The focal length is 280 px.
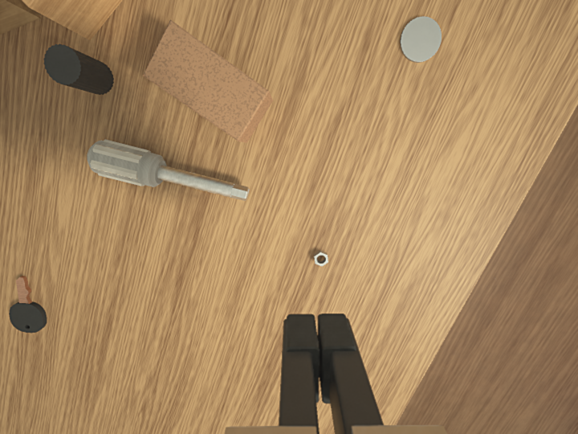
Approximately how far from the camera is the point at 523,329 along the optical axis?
97.3cm

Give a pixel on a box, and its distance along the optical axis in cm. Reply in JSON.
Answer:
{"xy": [208, 83], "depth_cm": 15.0}

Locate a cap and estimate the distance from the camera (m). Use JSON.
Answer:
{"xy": [78, 70], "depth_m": 0.152}

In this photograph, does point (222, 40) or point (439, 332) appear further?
point (439, 332)

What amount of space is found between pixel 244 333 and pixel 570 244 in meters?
1.168

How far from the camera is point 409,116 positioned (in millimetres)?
182

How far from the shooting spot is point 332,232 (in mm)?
202

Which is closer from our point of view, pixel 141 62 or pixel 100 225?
pixel 141 62

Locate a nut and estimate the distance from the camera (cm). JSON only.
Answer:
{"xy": [322, 262], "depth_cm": 20.4}

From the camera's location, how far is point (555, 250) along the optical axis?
903mm

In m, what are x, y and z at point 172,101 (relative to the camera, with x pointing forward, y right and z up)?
(0.183, -0.077, 0.076)

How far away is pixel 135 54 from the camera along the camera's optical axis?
176mm

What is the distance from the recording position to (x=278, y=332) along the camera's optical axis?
0.729 feet

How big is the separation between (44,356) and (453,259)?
0.341 meters

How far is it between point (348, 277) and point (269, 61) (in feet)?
0.526

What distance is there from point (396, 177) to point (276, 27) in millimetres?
124

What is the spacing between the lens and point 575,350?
99.0cm

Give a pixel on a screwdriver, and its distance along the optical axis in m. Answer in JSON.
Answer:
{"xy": [152, 169], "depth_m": 0.173}

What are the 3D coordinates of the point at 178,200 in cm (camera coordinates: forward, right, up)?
(19.8, -7.9, 1.2)

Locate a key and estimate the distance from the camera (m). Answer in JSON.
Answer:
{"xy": [26, 310], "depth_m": 0.217}

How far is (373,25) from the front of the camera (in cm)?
17.0

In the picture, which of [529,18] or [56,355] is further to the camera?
[56,355]

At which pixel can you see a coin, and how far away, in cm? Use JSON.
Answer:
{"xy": [421, 39], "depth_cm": 17.0}
